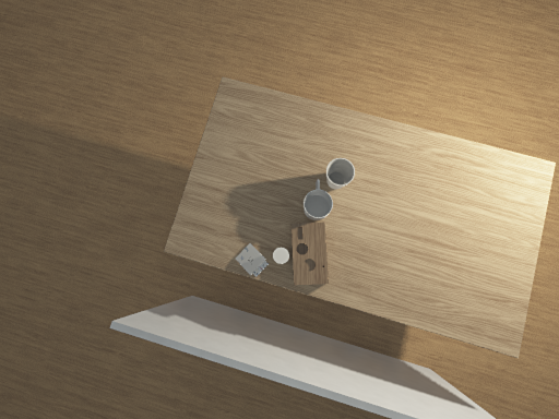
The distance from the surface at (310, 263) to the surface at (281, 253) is 4 in.
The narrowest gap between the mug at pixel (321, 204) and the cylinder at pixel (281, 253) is 5 in.
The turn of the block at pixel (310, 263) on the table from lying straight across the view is 88°.
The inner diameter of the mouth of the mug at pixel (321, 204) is 3 in.
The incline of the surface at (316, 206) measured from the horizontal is 0°.
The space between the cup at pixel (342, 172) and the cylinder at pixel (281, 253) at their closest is 10 in.
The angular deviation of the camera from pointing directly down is 9°.
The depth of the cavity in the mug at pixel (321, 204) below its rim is 3 in.
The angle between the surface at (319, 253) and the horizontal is 0°.
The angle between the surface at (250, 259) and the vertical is 61°.
